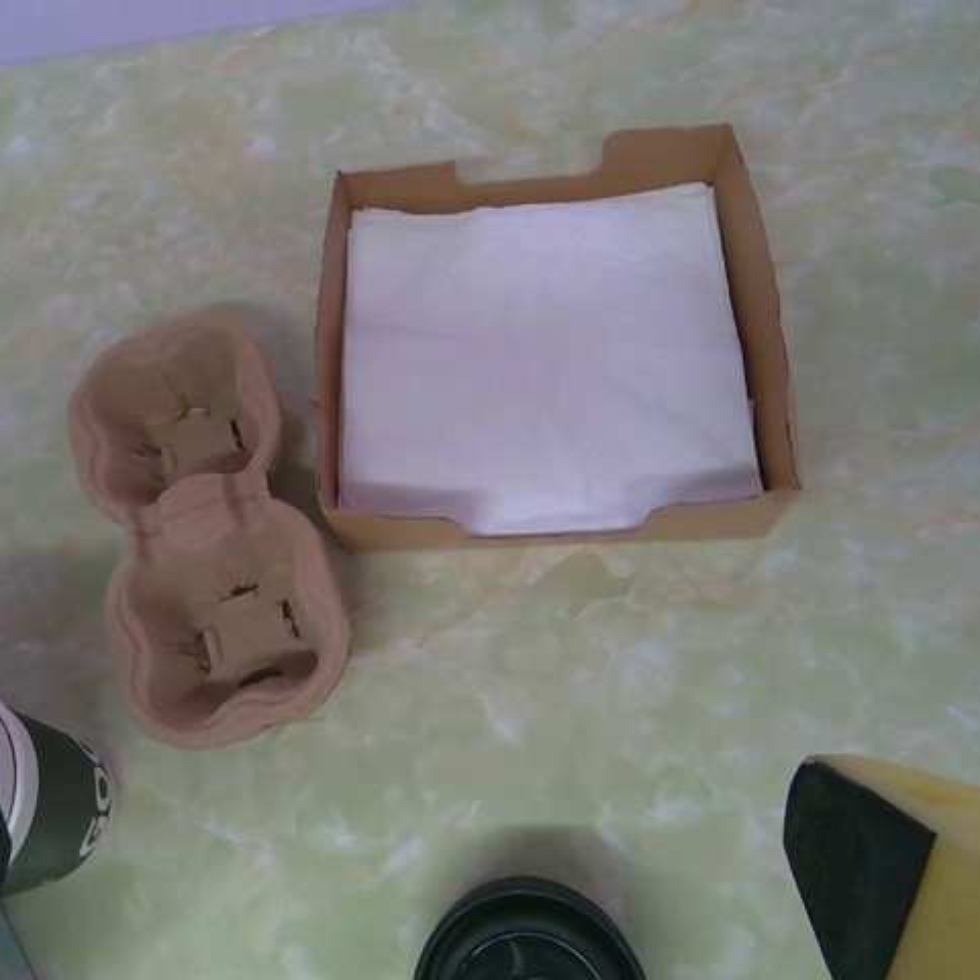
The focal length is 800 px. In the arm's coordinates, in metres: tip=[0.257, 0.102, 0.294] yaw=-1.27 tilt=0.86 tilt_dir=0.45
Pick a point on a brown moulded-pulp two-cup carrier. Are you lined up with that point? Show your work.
Brown moulded-pulp two-cup carrier: pixel (199, 546)
Where the gripper would land if lowered straight down: (507, 829)
Gap right in the picture ≈ -0.129 m
Gap up in the picture ≈ 0.124 m
Picture right, in the arm's axes = (cos(yaw), sin(yaw)) = (cos(-1.27), sin(-1.27)) = (0.296, -0.955)
Picture up, in the arm's axes = (-sin(yaw), cos(yaw)) = (0.955, 0.296)
Move = gap right × picture right + gap up × picture up = -0.129 × (0.296, -0.955) + 0.124 × (0.955, 0.296) = (0.080, 0.160) m
Goal = tip + move = (0.257, 0.102) + (0.080, 0.160) = (0.337, 0.262) m
Length of the move = √(0.080² + 0.160²) = 0.179 m
Lined up (within 0.02 m)? 0.179 ≥ 0.02, so no
